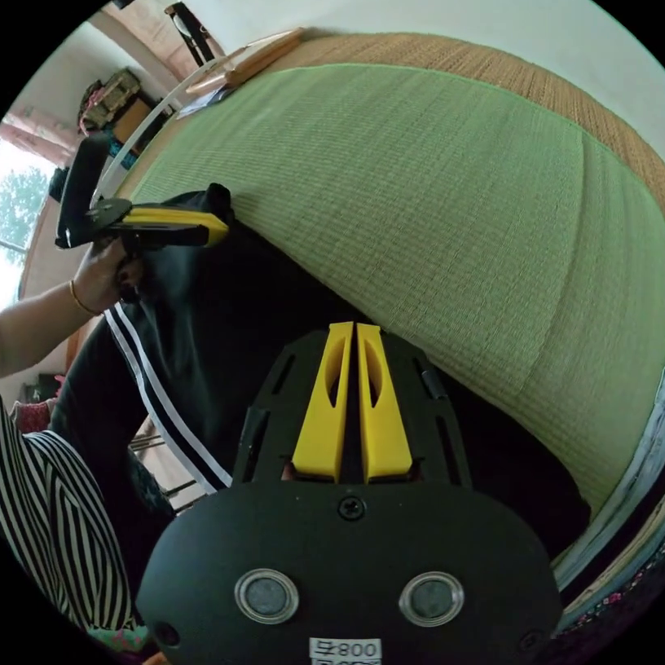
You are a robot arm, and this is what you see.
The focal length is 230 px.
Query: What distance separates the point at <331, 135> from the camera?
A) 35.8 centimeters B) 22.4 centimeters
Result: B
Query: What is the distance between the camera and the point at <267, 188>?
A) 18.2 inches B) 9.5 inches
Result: B
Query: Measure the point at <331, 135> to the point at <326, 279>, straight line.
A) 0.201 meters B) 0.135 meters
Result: A
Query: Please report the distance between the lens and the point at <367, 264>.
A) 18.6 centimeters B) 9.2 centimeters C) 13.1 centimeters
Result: A
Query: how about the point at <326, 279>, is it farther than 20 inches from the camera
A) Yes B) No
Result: B
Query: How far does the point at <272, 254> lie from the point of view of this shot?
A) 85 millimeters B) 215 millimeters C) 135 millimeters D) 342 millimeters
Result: B
